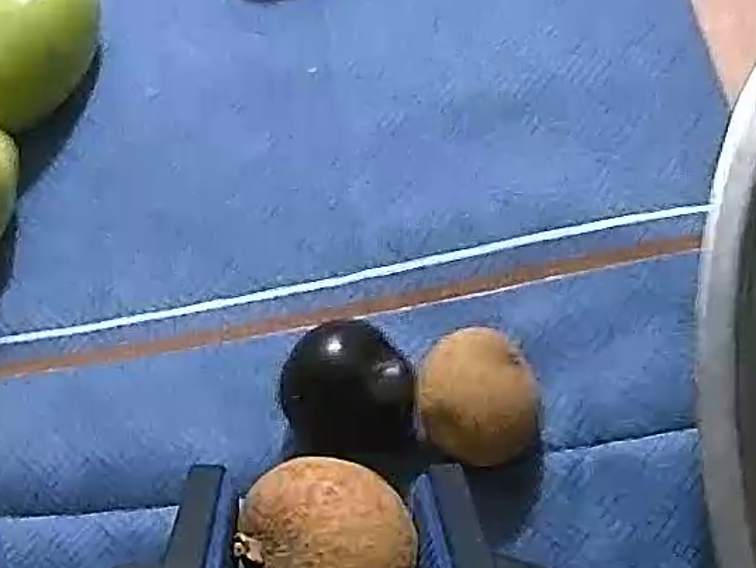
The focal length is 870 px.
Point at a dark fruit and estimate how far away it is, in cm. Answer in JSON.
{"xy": [347, 385], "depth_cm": 15.9}
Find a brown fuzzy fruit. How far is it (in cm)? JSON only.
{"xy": [323, 537], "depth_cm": 10.7}
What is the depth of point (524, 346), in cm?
17.1
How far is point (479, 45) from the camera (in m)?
0.199
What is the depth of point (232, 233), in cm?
19.7
